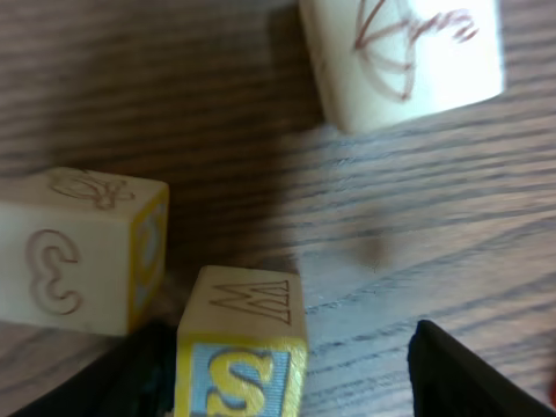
Q1. Turn the image a quarter turn anticlockwise: which of the white teal-sided wooden cube at pixel [74, 221] or the white block at pixel [405, 53] is then nearer the right-hand edge?
Options: the white block | the white teal-sided wooden cube
A1. the white teal-sided wooden cube

Q2. Looking from the camera, where would a wedge on the white teal-sided wooden cube at pixel [74, 221] stop it from drifting sideways into the white block at pixel [405, 53], right or left?
Options: right | left
A2. right

Q3. Cropping in from just one edge, from which edge, bottom or top, would the white block at pixel [405, 53] survive longer than the white teal-sided wooden cube at pixel [74, 221]?
Options: bottom | top
A3. bottom

Q4. If you faced the camera, which of your ears, right or left, would be farther from the white block at pixel [405, 53]?
Options: right | left
A4. right

